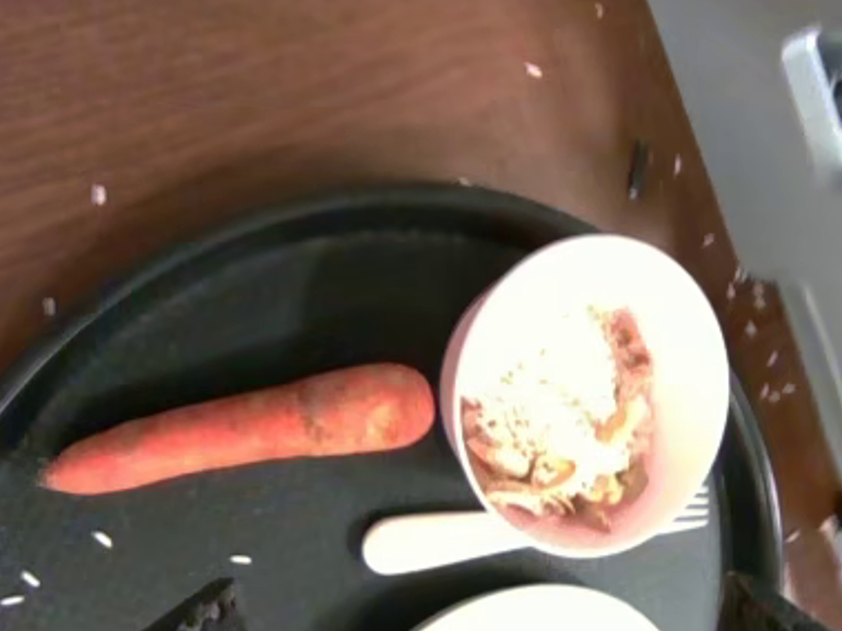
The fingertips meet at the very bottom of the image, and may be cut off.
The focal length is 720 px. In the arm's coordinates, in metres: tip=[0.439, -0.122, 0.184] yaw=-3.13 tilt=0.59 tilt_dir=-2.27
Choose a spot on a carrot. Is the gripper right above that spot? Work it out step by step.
Carrot: pixel (356, 412)
Where the gripper would land: (291, 444)
Error right in the picture ≈ 0.021 m
Error up in the picture ≈ 0.011 m
Picture right, in the arm's axes = (cos(yaw), sin(yaw)) = (cos(-3.13), sin(-3.13)) = (-1.000, -0.012)
Picture up, in the arm's axes = (-sin(yaw), cos(yaw)) = (0.012, -1.000)
Move = error right * picture right + error up * picture up = 0.021 * (-1.000, -0.012) + 0.011 * (0.012, -1.000) = (-0.021, -0.011) m
New position = tip + move = (0.439, -0.122) + (-0.021, -0.011) = (0.418, -0.133) m
Length of the move = sqrt((-0.021)^2 + (-0.011)^2) = 0.024 m
Lined up (within 0.02 m)? 0.024 >= 0.02, so no
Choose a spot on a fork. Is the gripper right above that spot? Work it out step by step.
Fork: pixel (414, 543)
Where the gripper would land: (291, 444)
Error right in the picture ≈ 0.051 m
Error up in the picture ≈ -0.046 m
Picture right, in the arm's axes = (cos(yaw), sin(yaw)) = (cos(-3.13), sin(-3.13)) = (-1.000, -0.012)
Picture up, in the arm's axes = (-sin(yaw), cos(yaw)) = (0.012, -1.000)
Move = error right * picture right + error up * picture up = 0.051 * (-1.000, -0.012) + (-0.046) * (0.012, -1.000) = (-0.052, 0.045) m
New position = tip + move = (0.439, -0.122) + (-0.052, 0.045) = (0.387, -0.077) m
Length of the move = sqrt((-0.052)^2 + 0.045^2) = 0.069 m
Lined up (within 0.02 m)? 0.069 >= 0.02, so no
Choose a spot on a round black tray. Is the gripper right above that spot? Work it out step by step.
Round black tray: pixel (336, 281)
Where the gripper would land: (291, 444)
Error right in the picture ≈ 0.020 m
Error up in the picture ≈ 0.059 m
Picture right, in the arm's axes = (cos(yaw), sin(yaw)) = (cos(-3.13), sin(-3.13)) = (-1.000, -0.012)
Picture up, in the arm's axes = (-sin(yaw), cos(yaw)) = (0.012, -1.000)
Move = error right * picture right + error up * picture up = 0.020 * (-1.000, -0.012) + 0.059 * (0.012, -1.000) = (-0.019, -0.059) m
New position = tip + move = (0.439, -0.122) + (-0.019, -0.059) = (0.420, -0.181) m
Length of the move = sqrt((-0.019)^2 + (-0.059)^2) = 0.062 m
Lined up (within 0.02 m)? 0.062 >= 0.02, so no
